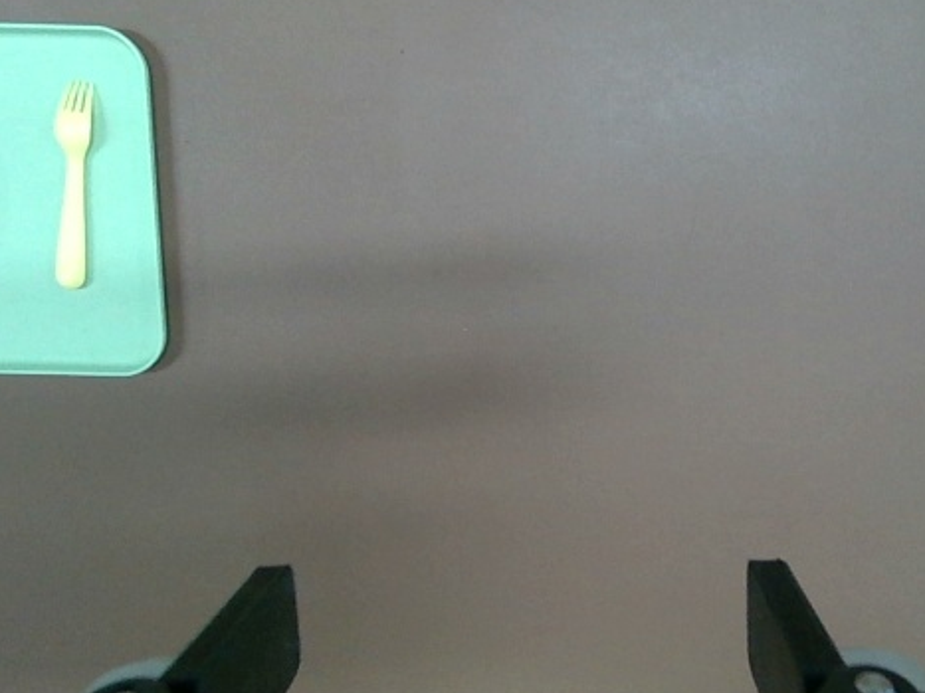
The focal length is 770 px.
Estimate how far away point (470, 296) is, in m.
0.600
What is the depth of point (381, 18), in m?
0.564
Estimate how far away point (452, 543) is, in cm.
63.5
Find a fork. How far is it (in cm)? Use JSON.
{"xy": [72, 181], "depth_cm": 57.7}
